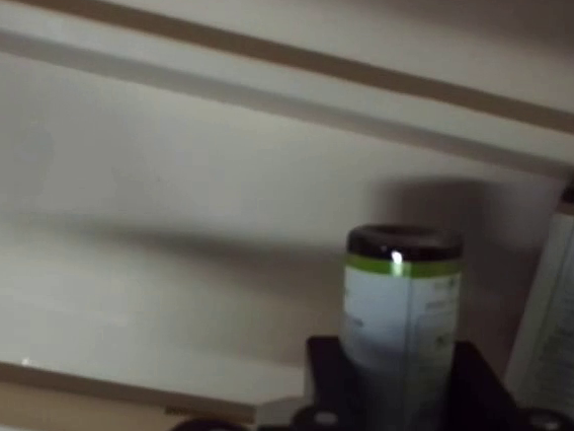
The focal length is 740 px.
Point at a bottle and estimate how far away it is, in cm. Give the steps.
Position in the image: (401, 308)
Endpoints: (354, 365), (449, 372)
Apparent size = √((449 − 354)² + (372 − 365)²) = 95 px
True size ≈ 2.0 cm
Distance from the camera = focal length × true size / apparent size = 740 × 2.0 / 95 = 15.6 cm
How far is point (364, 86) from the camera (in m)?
0.17
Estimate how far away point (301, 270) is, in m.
0.19
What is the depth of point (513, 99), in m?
0.18
